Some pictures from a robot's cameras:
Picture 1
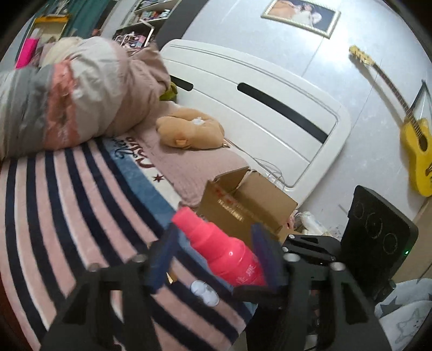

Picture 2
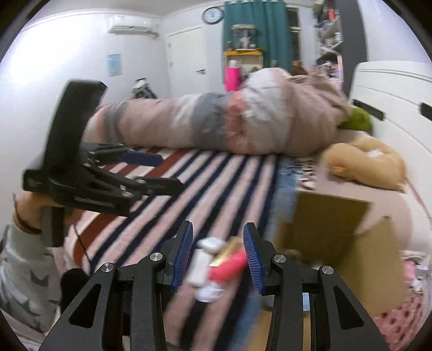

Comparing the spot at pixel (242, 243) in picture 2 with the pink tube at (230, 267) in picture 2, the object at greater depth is the spot at pixel (242, 243) in picture 2.
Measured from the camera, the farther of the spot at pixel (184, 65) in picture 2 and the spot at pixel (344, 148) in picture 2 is the spot at pixel (184, 65) in picture 2.
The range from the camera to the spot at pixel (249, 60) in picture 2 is 2.234 meters.
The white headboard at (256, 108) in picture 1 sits 0.760 meters from the camera.
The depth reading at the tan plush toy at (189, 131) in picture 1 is 0.537 meters.
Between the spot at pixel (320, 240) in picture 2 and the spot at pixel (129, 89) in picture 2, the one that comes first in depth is the spot at pixel (320, 240) in picture 2.
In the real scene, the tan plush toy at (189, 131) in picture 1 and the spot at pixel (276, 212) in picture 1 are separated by 0.377 meters, point to point.
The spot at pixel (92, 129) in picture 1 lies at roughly 0.408 meters from the camera.
